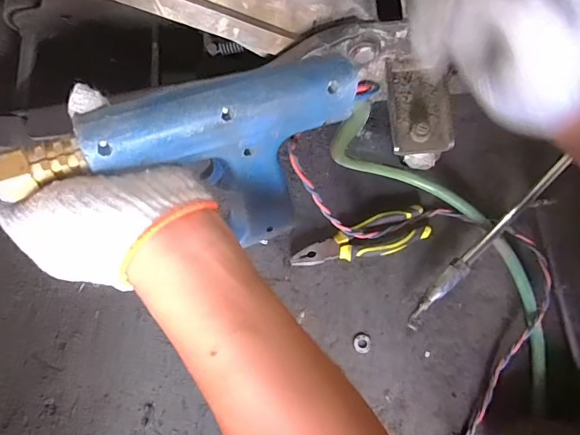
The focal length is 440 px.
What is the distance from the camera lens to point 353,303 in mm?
605

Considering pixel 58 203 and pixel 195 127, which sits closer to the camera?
pixel 58 203

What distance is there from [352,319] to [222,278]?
0.389 meters

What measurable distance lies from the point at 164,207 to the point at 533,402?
0.543 m

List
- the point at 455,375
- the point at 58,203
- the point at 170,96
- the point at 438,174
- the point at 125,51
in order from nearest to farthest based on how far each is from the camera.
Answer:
the point at 58,203 < the point at 170,96 < the point at 455,375 < the point at 438,174 < the point at 125,51

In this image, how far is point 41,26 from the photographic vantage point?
0.682m

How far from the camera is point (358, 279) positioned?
61.5 centimetres

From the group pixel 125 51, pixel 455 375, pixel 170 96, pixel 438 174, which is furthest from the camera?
pixel 125 51

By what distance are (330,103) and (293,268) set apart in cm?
36.5

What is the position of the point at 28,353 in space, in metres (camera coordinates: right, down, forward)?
(-0.362, 0.188, 0.603)

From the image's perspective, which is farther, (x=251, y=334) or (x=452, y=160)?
(x=452, y=160)

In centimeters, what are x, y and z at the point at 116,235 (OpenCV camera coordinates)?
(-9.0, 0.9, 22.6)

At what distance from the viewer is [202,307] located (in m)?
0.236

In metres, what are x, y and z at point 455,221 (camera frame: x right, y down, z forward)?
(0.234, 0.005, 0.616)

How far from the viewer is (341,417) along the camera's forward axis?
0.244m

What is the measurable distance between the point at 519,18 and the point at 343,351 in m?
0.463

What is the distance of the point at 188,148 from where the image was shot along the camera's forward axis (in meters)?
0.256

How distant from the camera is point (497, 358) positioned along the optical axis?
0.572m

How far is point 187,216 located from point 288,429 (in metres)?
0.130

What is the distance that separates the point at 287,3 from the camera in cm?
48.3

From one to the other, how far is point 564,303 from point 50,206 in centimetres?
60.8

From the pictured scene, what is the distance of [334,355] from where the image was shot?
1.937ft

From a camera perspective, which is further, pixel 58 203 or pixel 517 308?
pixel 517 308
